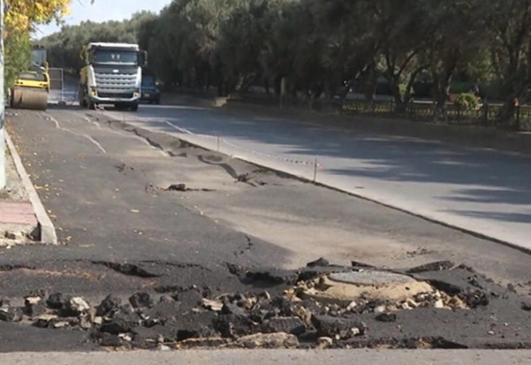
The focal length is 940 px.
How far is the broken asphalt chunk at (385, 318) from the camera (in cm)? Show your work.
Endpoints: (374, 317), (396, 317)
Physical size ≈ 17.7 cm
Size in the image = 396 - 374 = 22 px
Depth = focal length × physical size / size in the image = 940 × 17.7 / 22 = 756.3 cm
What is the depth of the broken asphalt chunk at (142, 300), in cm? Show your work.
Endpoints: (128, 299), (152, 299)
Physical size ≈ 21.3 cm
Size in the image = 152 - 128 = 24 px
Depth = focal length × physical size / size in the image = 940 × 21.3 / 24 = 834.2 cm
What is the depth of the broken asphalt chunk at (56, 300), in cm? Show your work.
Endpoints: (46, 300), (68, 300)
Physical size ≈ 19.2 cm
Size in the image = 68 - 46 = 22 px
Depth = focal length × physical size / size in the image = 940 × 19.2 / 22 = 820.4 cm
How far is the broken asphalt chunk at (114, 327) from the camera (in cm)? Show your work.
Endpoints: (99, 329), (132, 325)
Physical size ≈ 25.3 cm
Size in the image = √((132 - 99)² + (329 - 325)²) = 33 px
Depth = focal length × physical size / size in the image = 940 × 25.3 / 33 = 720.7 cm
